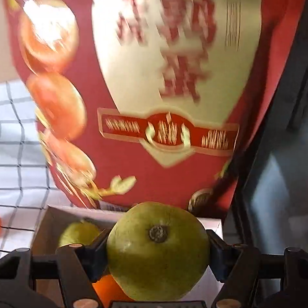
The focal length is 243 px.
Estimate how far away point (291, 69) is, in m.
0.198
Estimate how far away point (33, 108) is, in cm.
31.7
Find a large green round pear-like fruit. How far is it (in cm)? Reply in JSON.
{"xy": [158, 250], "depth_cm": 9.9}
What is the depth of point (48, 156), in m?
0.306
